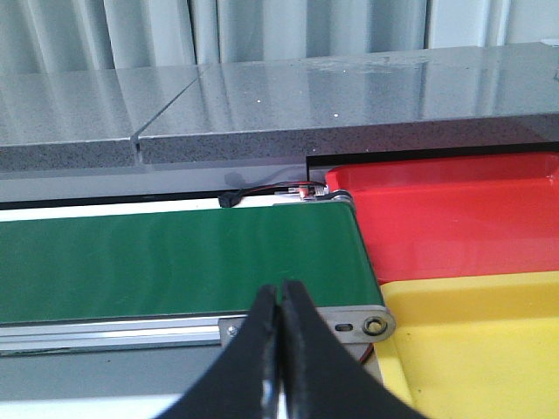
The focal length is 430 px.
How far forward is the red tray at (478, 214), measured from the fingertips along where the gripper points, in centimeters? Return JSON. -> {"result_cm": 36.2}
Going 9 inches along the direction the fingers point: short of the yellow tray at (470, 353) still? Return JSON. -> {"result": false}
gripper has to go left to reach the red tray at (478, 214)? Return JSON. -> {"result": false}
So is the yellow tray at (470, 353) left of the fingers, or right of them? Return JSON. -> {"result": "right"}
